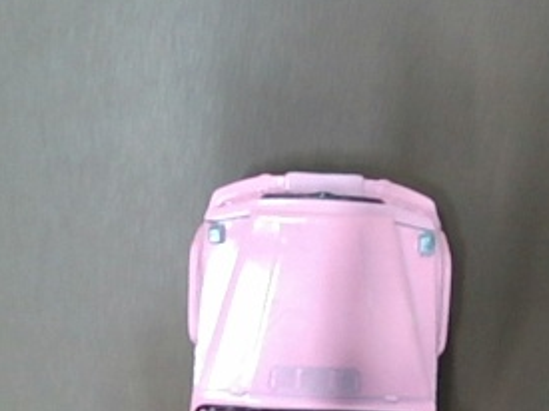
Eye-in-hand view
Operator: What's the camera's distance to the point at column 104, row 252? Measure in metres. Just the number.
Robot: 0.178
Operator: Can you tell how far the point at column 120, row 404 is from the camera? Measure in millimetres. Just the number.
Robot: 182
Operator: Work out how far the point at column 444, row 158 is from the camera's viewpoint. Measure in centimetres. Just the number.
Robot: 16.8
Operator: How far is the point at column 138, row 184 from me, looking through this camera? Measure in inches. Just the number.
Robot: 6.9
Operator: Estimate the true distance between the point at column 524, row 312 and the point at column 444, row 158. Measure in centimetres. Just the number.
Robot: 3.9
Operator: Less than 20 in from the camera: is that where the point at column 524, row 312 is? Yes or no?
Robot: Yes
